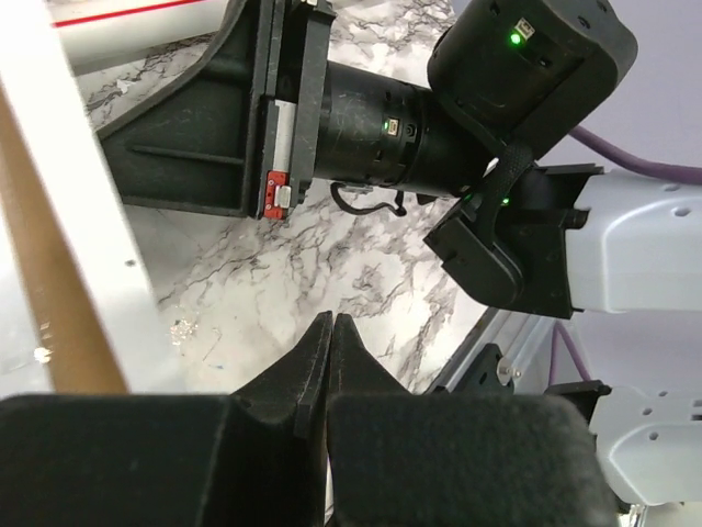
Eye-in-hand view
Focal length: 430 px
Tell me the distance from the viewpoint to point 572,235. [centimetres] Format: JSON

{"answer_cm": 19.5}

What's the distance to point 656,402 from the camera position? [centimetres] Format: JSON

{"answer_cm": 27.1}

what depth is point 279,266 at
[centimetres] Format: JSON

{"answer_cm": 29.6}

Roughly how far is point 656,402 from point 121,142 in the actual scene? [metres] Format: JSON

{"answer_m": 0.333}

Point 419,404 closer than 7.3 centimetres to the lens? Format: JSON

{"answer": true}

